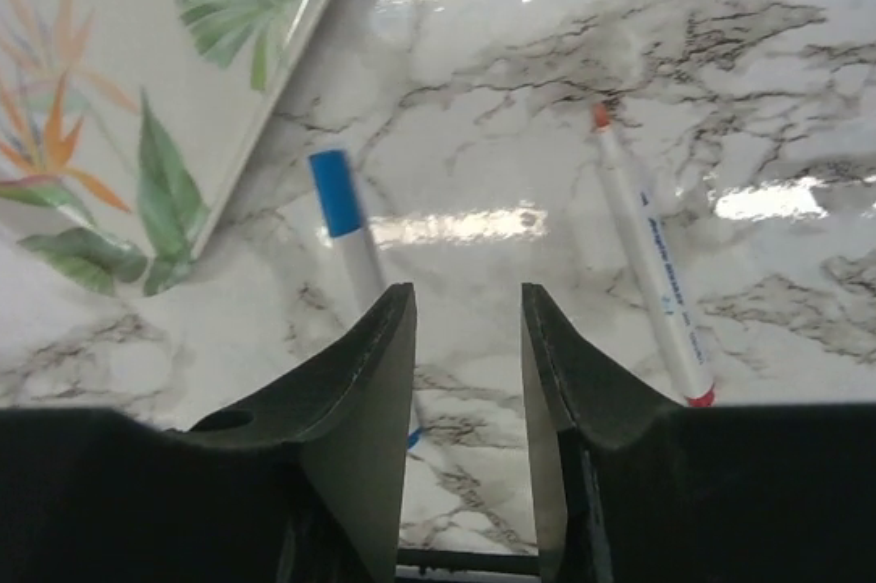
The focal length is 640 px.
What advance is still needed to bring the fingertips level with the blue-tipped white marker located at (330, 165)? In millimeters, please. Approximately 79 millimeters.
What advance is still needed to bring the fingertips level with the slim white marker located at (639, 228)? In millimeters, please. Approximately 56 millimeters.
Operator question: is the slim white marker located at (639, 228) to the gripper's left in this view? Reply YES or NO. NO.
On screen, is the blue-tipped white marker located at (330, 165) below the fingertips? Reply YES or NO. NO.
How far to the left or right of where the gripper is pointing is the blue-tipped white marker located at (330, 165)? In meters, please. Left 0.052 meters.
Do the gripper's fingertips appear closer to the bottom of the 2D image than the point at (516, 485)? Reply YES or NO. NO.
